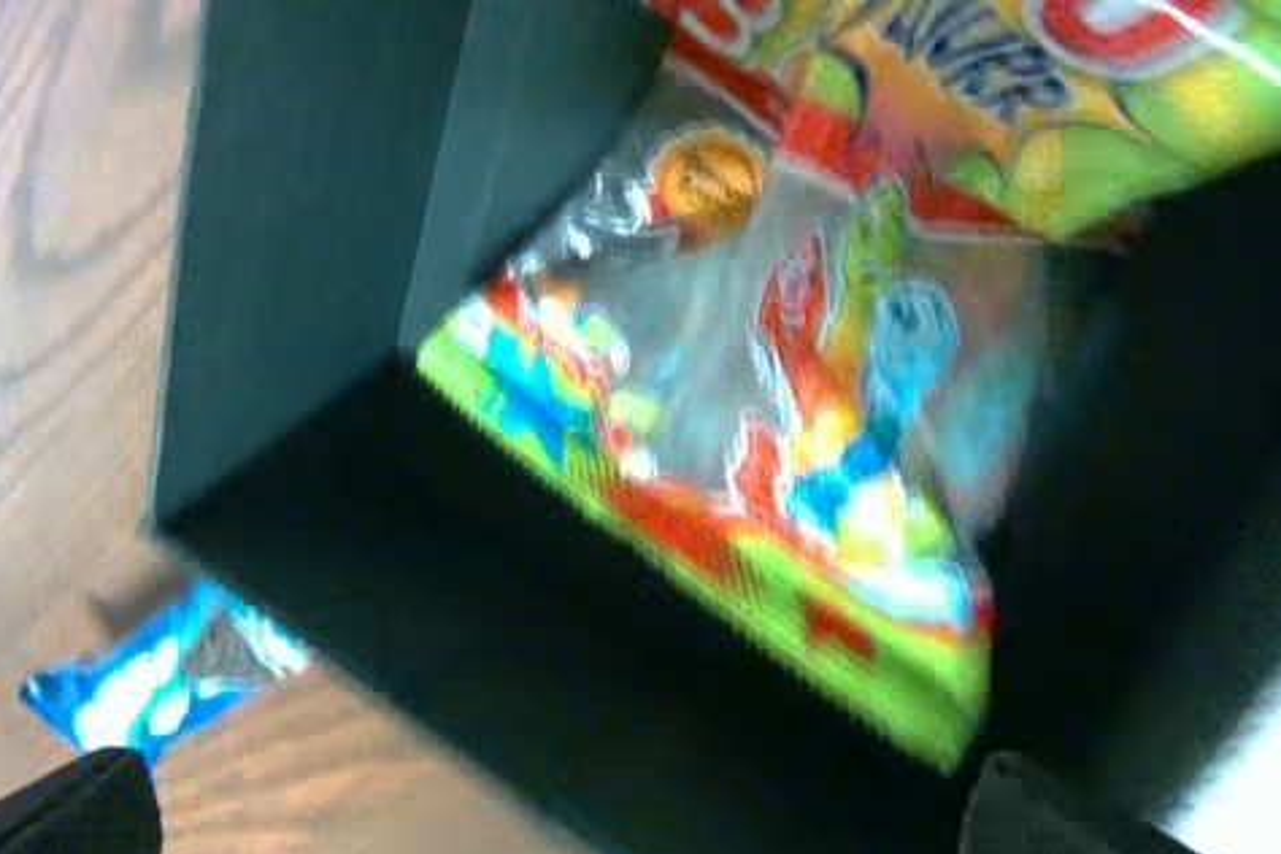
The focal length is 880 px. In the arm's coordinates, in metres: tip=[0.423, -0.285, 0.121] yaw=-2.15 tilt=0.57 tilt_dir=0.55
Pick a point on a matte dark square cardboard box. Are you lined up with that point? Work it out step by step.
Matte dark square cardboard box: pixel (404, 122)
Going straight down, the gripper lands at: (782, 573)
Offset right in the picture ≈ -0.107 m
Offset up in the picture ≈ 0.094 m
Picture right, in the arm's axes = (cos(yaw), sin(yaw)) = (cos(-2.15), sin(-2.15)) = (-0.547, -0.837)
Picture up, in the arm's axes = (-sin(yaw), cos(yaw)) = (0.837, -0.547)
Move = offset right · picture right + offset up · picture up = -0.107 · (-0.547, -0.837) + 0.094 · (0.837, -0.547) = (0.137, 0.038) m
Target = tip + move = (0.423, -0.285) + (0.137, 0.038) = (0.560, -0.247) m
Distance to move = √(0.137² + 0.038²) = 0.142 m
Lined up (within 0.02 m)? 0.142 ≥ 0.02, so no
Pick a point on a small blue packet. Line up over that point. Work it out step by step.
Small blue packet: pixel (133, 698)
Going straight down, the gripper lands at: (782, 573)
Offset right in the picture ≈ -0.218 m
Offset up in the picture ≈ -0.084 m
Picture right, in the arm's axes = (cos(yaw), sin(yaw)) = (cos(-2.15), sin(-2.15)) = (-0.547, -0.837)
Picture up, in the arm's axes = (-sin(yaw), cos(yaw)) = (0.837, -0.547)
Move = offset right · picture right + offset up · picture up = -0.218 · (-0.547, -0.837) + (-0.084) · (0.837, -0.547) = (0.049, 0.228) m
Target = tip + move = (0.423, -0.285) + (0.049, 0.228) = (0.472, -0.057) m
Distance to move = √(0.049² + 0.228²) = 0.233 m
Lined up before moving (within 0.02 m)? 0.233 ≥ 0.02, so no
